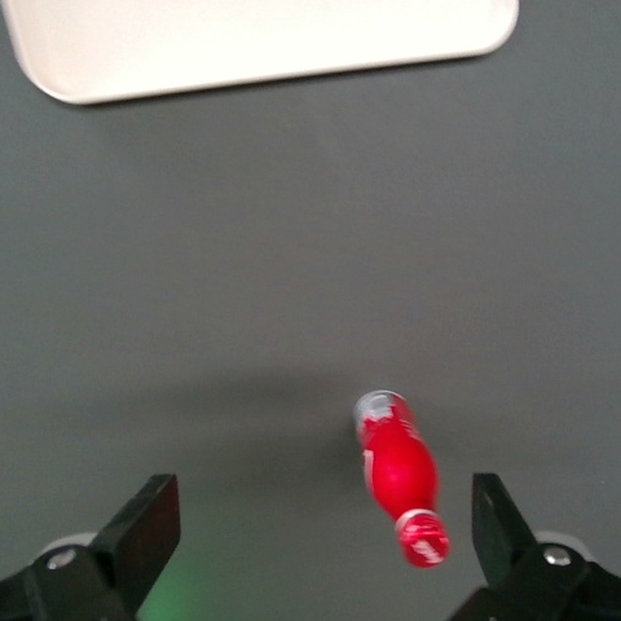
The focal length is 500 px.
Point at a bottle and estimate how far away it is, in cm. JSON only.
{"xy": [399, 465], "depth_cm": 36.5}
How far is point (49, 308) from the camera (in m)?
0.42
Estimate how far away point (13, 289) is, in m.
0.41
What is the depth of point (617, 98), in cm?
42.5
